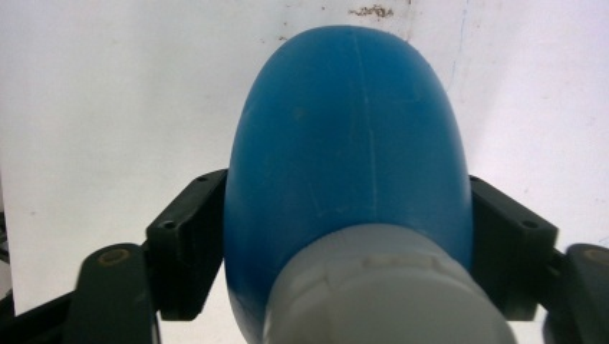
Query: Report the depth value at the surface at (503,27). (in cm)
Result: About 20.7 cm
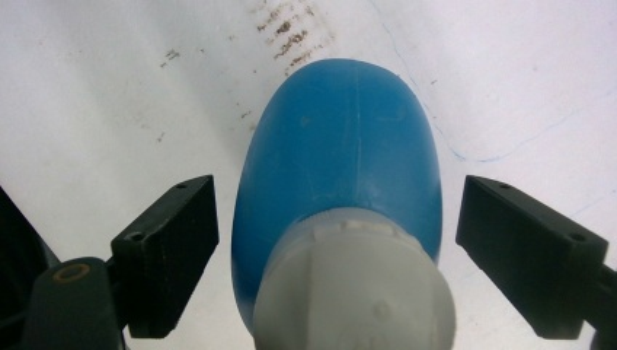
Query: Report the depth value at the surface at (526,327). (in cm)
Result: About 26.2 cm
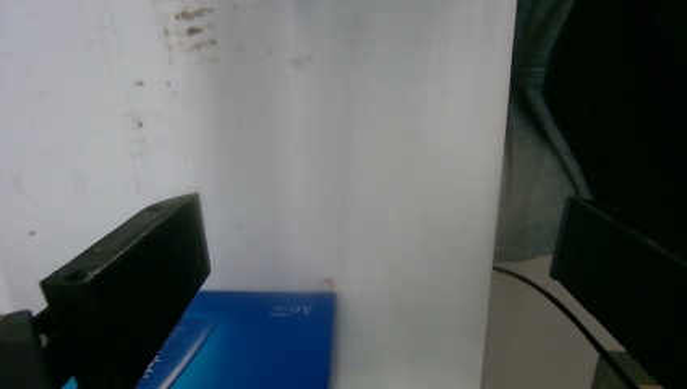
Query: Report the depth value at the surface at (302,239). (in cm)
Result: About 30.7 cm
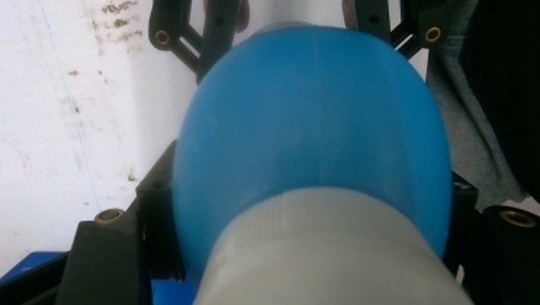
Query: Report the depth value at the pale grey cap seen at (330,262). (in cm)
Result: About 5.4 cm
